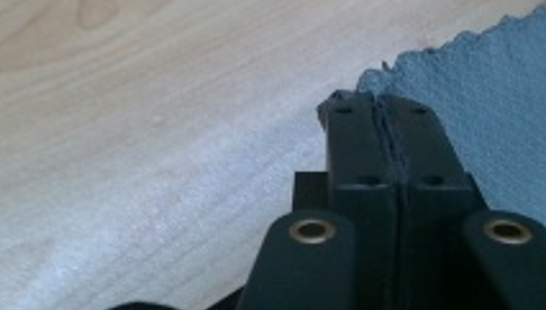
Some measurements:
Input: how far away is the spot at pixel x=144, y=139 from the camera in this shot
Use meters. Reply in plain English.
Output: Seen from the camera, the spot at pixel x=144, y=139 lies at a depth of 0.145 meters.
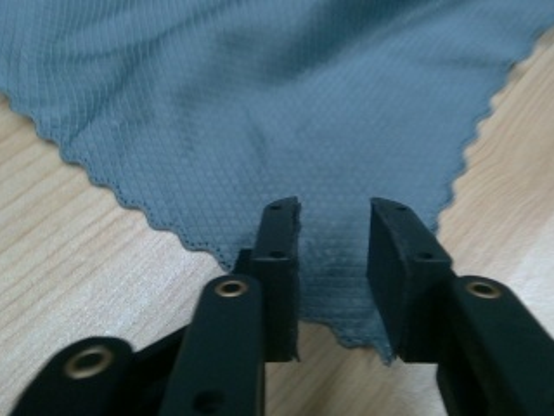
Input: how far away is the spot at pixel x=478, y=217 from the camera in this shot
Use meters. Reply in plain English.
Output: Seen from the camera, the spot at pixel x=478, y=217 lies at a depth of 0.118 meters.
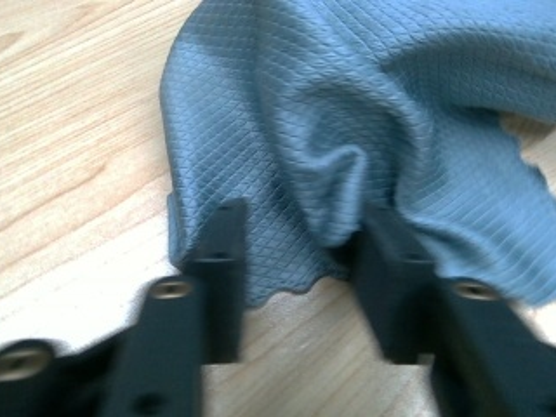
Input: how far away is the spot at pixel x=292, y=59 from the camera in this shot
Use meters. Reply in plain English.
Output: Seen from the camera, the spot at pixel x=292, y=59 lies at a depth of 0.086 meters.
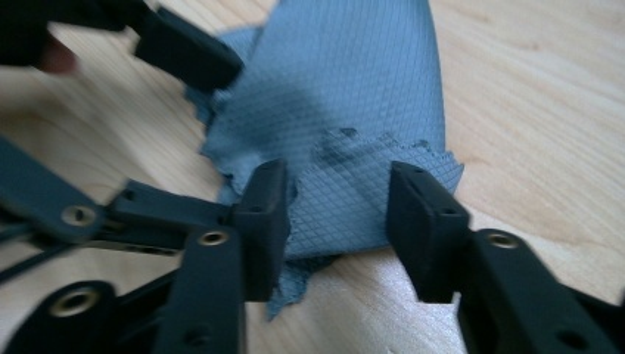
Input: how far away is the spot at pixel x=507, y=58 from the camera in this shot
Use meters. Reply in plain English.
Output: Seen from the camera, the spot at pixel x=507, y=58 lies at a depth of 0.180 meters.
